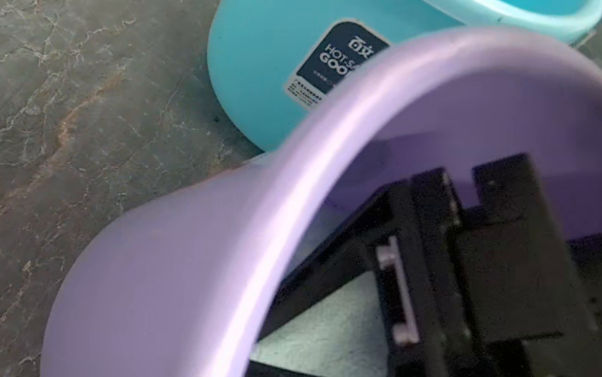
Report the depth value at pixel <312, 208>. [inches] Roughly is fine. about 3in
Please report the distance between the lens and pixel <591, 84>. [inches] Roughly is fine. about 6in
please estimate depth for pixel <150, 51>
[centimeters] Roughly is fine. about 39cm
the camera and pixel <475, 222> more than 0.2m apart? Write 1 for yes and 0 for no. 0
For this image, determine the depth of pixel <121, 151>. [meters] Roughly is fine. about 0.33m
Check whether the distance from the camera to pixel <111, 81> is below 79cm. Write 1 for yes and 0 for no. 1
